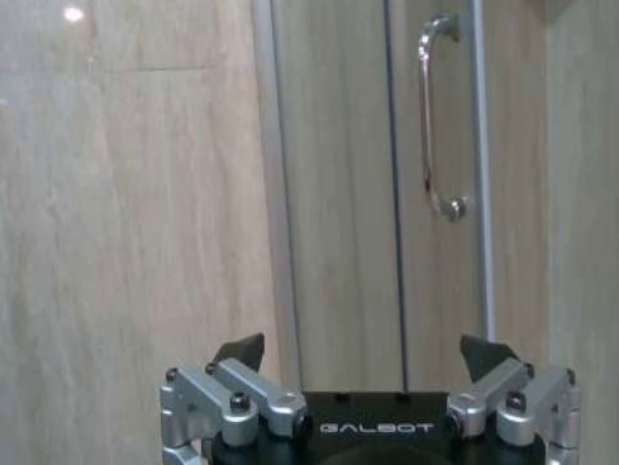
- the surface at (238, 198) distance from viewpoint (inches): 30
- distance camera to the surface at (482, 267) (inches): 15
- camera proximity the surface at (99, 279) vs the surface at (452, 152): surface at (452, 152)
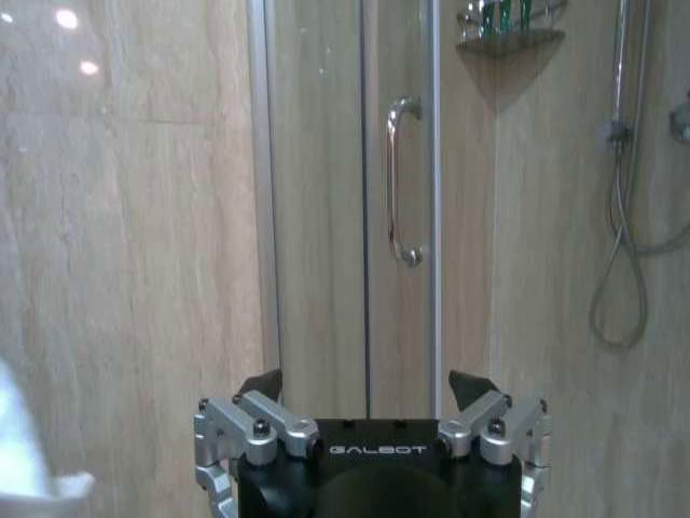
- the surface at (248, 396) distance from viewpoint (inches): 6
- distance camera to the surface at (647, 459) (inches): 33
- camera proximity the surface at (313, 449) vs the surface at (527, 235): surface at (313, 449)
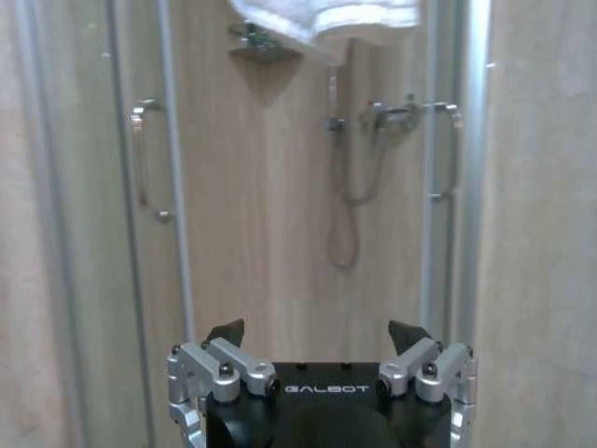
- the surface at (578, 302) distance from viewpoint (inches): 30
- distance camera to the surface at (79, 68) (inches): 29
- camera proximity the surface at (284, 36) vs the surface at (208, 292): surface at (284, 36)
